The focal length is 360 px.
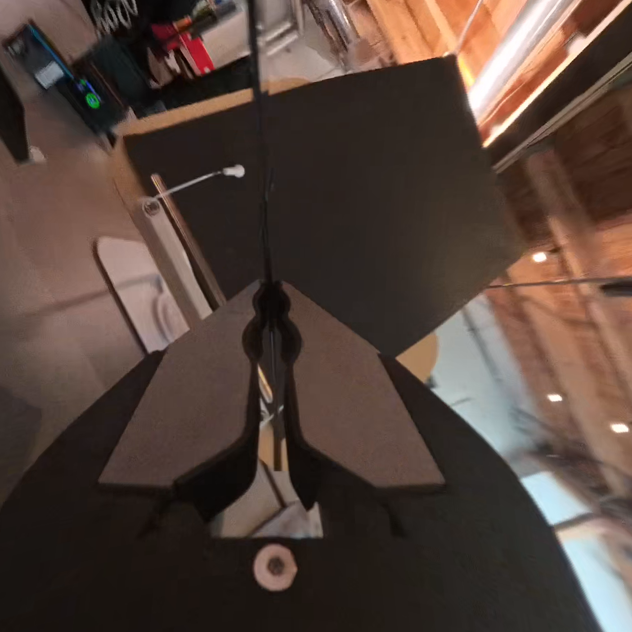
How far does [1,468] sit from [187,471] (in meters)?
0.179

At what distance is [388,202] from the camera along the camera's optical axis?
1.361 feet

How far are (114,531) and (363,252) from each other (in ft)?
1.175

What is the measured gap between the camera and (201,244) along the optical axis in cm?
30.3

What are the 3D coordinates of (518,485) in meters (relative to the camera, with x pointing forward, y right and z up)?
(0.069, 0.035, -0.030)

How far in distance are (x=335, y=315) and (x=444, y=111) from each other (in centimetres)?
32.2

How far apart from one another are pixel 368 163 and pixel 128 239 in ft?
0.946

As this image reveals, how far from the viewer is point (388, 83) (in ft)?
1.415

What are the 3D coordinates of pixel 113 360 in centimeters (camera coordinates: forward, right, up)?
(28.7, -17.2, -3.7)

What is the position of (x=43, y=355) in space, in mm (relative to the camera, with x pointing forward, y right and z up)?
(221, -182, -26)

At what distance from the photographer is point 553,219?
3.925 meters

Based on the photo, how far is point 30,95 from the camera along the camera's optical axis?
1.117ft

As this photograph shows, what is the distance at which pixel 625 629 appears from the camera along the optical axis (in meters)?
5.416

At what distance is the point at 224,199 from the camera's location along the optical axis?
1.040 feet

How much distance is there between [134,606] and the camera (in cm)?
4.3

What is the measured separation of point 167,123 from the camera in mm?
300

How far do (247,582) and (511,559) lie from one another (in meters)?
0.039
